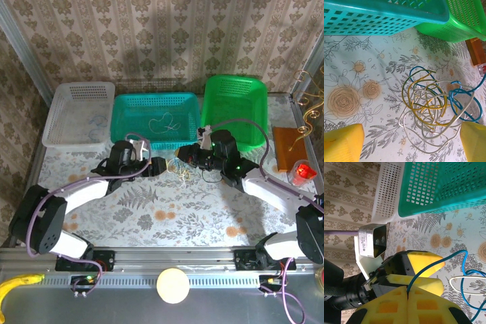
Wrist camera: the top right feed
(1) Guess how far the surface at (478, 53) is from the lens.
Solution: Around 0.504 metres.
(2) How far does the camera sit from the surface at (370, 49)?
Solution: Around 0.219 metres.
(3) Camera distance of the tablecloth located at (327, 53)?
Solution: Around 0.175 metres.
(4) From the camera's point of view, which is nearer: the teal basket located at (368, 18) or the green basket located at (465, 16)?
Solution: The teal basket.
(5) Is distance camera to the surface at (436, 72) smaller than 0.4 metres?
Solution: Yep.
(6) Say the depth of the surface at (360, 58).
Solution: Around 0.203 metres.
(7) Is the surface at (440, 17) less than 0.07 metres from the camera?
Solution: Nope.
